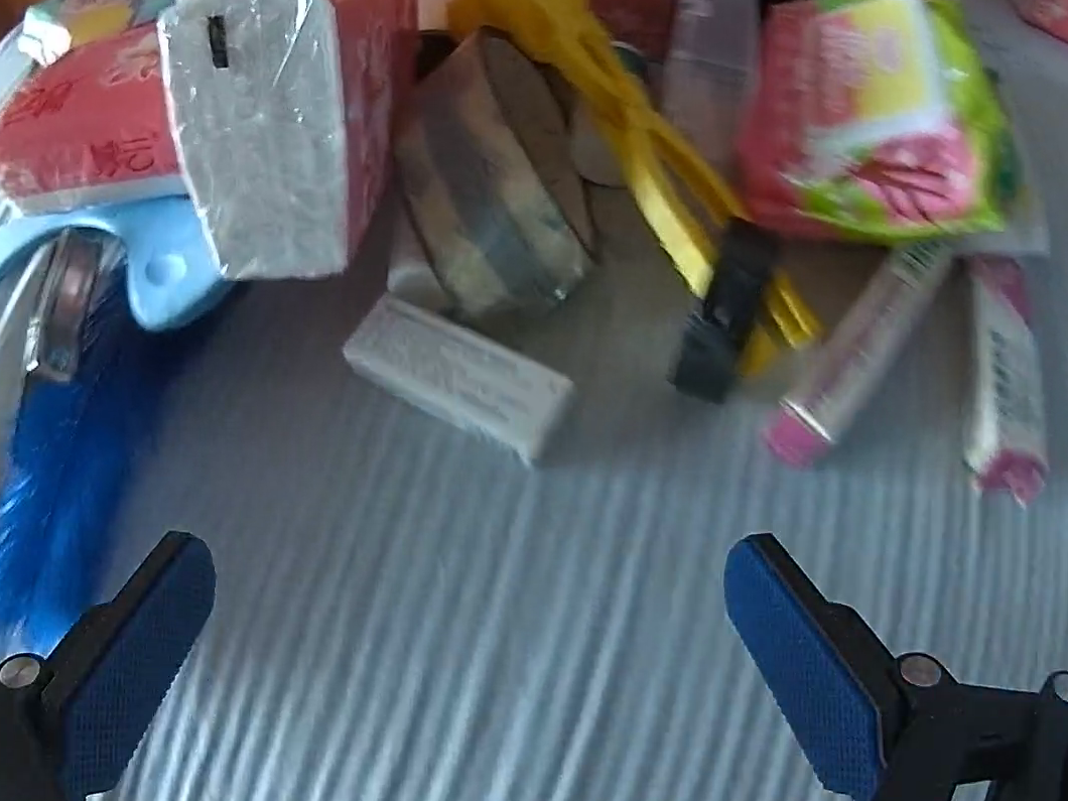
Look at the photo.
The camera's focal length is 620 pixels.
Q: If the image were mirrored left to right before planning, on which side, left or right, would the green-pink pack appear?
A: Left.
Q: If you stood opposite the camera facing the lens, which side is the green-pink pack on, left or right?
A: Left.
